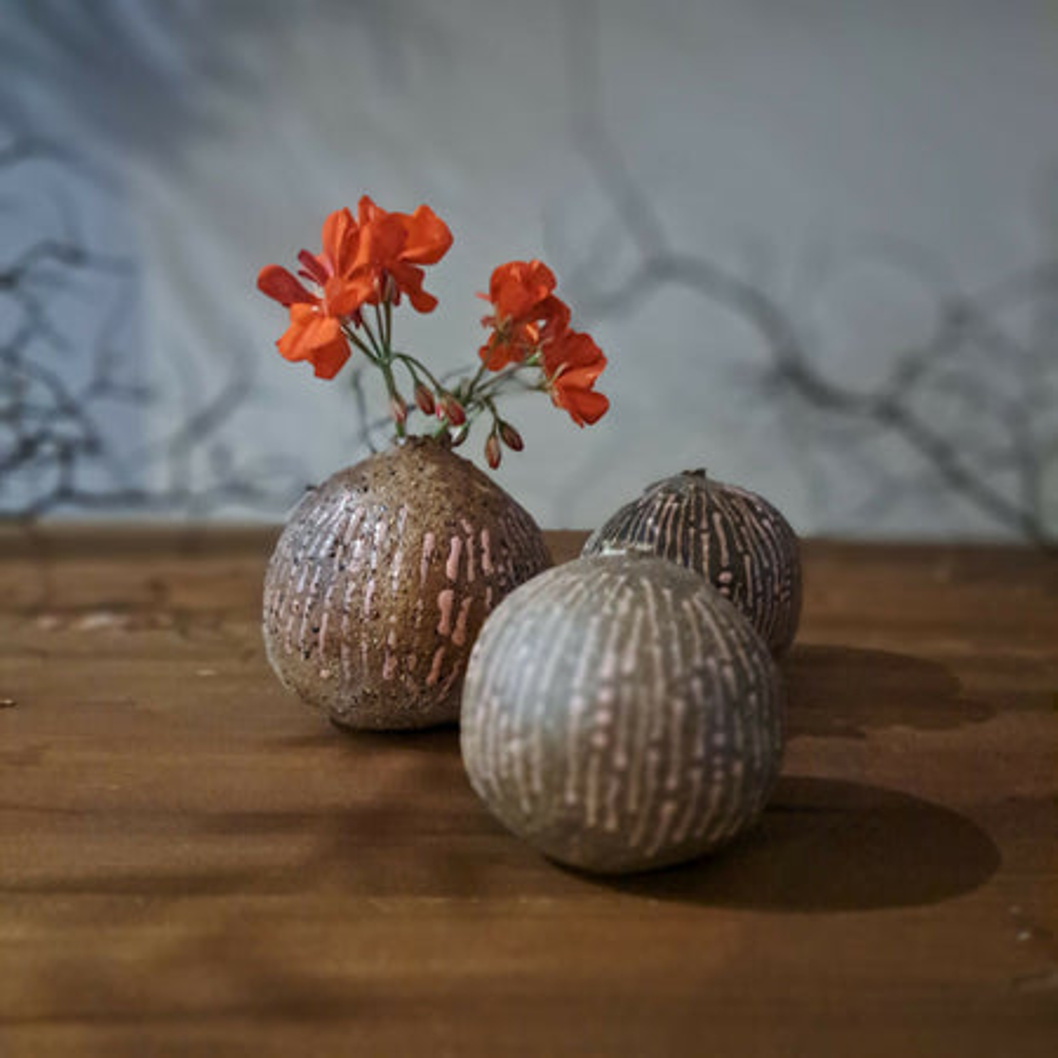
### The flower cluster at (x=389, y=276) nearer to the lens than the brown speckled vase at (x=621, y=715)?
No.

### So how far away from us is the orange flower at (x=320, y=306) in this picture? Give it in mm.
The orange flower at (x=320, y=306) is at a depth of 489 mm.

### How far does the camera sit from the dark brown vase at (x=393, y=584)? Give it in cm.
The dark brown vase at (x=393, y=584) appears at a camera distance of 48.8 cm.

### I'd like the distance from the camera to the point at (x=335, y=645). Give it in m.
The z-distance from the camera to the point at (x=335, y=645) is 0.490 m.

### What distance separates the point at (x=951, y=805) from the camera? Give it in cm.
The distance between the lens and the point at (x=951, y=805) is 46.9 cm.

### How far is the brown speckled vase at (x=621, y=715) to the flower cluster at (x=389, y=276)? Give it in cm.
The segment joining the brown speckled vase at (x=621, y=715) and the flower cluster at (x=389, y=276) has a length of 14.8 cm.

